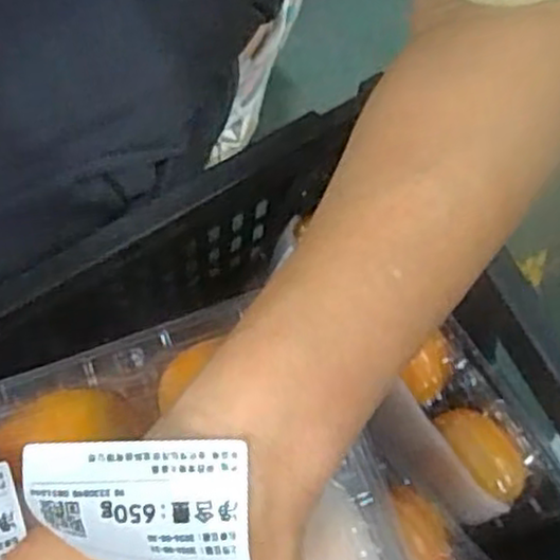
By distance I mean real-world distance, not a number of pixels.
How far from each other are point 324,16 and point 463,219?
64.9 centimetres

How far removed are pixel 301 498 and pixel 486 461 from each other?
0.601ft

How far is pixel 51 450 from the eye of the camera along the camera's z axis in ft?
0.649

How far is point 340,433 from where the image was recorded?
0.226 meters

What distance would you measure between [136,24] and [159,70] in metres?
0.026

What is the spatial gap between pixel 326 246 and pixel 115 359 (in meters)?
0.100

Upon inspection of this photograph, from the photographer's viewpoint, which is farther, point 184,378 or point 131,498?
point 184,378

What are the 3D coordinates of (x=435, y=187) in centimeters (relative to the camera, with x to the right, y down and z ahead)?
(5.1, -3.0, 25.5)

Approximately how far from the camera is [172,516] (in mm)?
203

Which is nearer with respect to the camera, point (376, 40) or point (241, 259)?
point (241, 259)

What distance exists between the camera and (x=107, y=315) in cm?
44.6

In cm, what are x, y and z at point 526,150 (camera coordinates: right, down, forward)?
(8.5, -4.5, 26.9)

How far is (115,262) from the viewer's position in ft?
1.223

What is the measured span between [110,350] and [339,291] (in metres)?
0.105

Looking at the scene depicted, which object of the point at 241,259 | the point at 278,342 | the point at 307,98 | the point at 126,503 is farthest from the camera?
the point at 307,98

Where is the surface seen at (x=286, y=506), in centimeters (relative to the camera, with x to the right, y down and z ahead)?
(0.2, 6.5, 21.7)

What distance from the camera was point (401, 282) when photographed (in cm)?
24.4

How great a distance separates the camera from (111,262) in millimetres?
370

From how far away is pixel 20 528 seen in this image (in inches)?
9.53

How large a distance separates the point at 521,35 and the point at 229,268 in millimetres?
260

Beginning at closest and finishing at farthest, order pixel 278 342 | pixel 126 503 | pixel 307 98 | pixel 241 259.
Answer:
pixel 126 503, pixel 278 342, pixel 241 259, pixel 307 98

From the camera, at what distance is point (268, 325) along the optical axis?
22.7 centimetres
